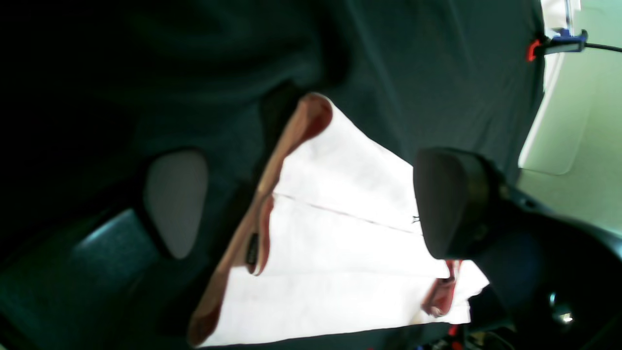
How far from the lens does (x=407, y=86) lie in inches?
10.39

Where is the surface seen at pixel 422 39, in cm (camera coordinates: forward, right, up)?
(26.1, 10.5, 13.7)

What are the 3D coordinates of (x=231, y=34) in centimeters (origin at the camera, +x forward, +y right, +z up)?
(14.0, -4.5, 7.6)

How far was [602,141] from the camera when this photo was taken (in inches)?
25.65

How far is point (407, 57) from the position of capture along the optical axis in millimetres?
252

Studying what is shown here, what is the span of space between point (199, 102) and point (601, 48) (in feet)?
3.125

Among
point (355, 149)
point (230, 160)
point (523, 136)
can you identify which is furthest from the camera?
point (523, 136)

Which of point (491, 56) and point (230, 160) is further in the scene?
point (491, 56)

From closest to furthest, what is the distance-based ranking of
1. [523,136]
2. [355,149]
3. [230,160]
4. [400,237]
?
[230,160]
[355,149]
[400,237]
[523,136]

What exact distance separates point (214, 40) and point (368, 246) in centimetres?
21.9

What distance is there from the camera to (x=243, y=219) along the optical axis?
0.172 meters

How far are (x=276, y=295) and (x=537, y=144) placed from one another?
0.860m

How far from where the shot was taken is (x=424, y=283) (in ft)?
1.243

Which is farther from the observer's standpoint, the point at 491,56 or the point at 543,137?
the point at 543,137

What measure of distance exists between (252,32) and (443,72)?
24.6cm

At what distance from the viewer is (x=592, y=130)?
0.664m

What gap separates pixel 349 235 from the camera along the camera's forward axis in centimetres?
24.2

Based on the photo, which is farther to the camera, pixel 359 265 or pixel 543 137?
pixel 543 137

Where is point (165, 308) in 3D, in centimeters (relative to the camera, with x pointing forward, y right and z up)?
(15.3, -8.8, -7.7)

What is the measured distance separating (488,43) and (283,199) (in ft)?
1.242

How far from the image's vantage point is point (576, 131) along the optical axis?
684 millimetres

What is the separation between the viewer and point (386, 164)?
25.1 cm

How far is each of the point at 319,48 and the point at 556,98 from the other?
2.766ft
